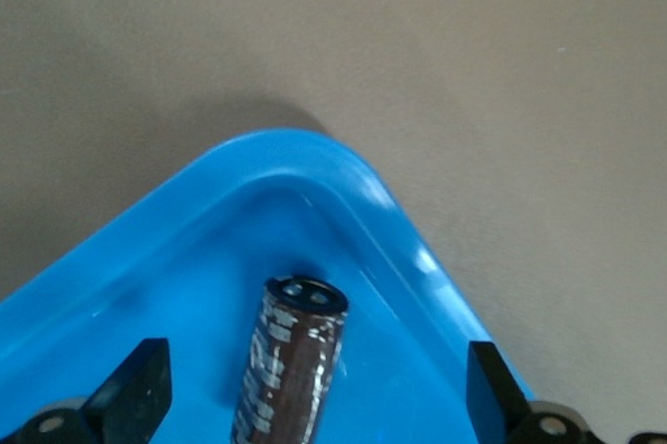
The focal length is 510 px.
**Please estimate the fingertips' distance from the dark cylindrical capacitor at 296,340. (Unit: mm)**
approx 15 mm

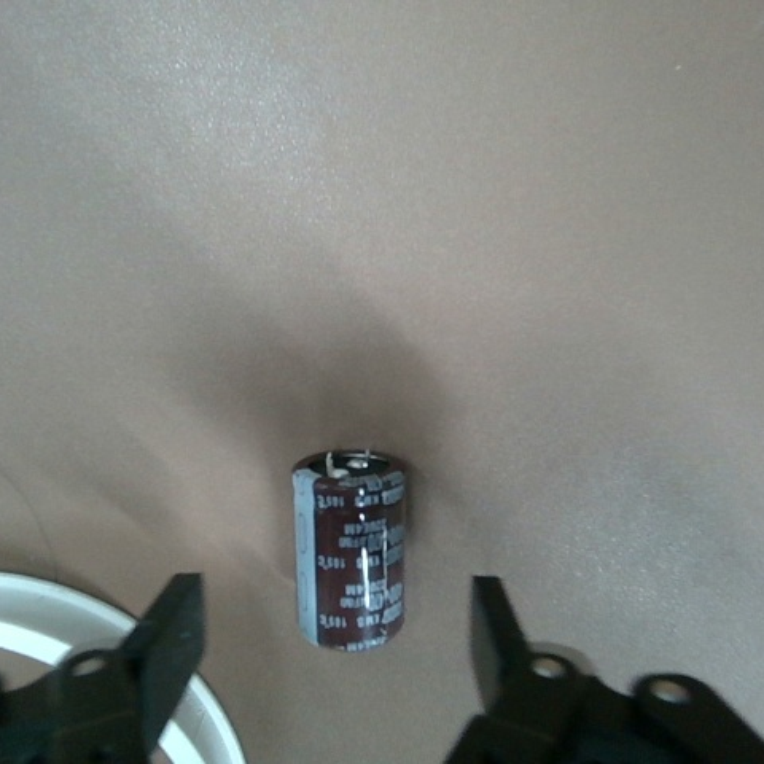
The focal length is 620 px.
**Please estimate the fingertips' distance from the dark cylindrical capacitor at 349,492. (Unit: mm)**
approx 38 mm

